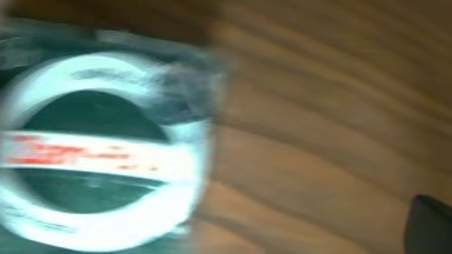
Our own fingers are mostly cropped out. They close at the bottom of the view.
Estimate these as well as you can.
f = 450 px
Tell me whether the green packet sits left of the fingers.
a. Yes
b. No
a. Yes
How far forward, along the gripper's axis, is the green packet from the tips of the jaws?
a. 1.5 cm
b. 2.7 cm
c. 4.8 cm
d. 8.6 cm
b. 2.7 cm
